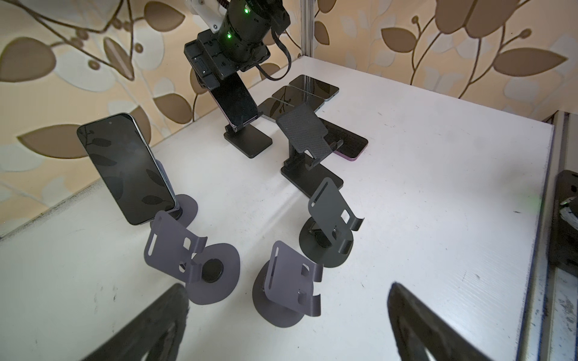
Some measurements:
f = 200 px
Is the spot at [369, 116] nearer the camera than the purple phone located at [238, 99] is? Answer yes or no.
No.
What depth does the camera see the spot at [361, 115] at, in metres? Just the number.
0.517
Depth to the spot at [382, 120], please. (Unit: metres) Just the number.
0.496
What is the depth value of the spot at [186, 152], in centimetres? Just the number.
48.3
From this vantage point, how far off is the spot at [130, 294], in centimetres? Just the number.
30.0
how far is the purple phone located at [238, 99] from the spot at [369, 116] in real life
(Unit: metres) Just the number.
0.322
